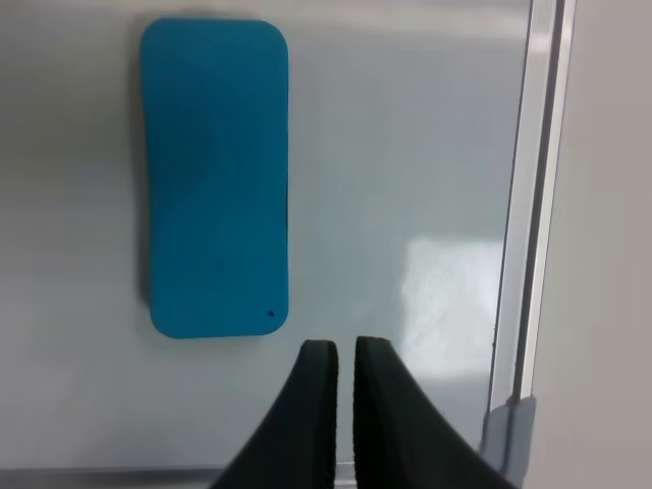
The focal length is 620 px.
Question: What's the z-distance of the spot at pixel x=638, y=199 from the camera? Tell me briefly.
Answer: The depth is 280 mm.

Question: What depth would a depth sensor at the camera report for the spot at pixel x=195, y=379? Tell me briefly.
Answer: It's roughly 262 mm from the lens.

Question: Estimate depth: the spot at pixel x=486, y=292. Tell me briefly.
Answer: The depth is 279 mm.

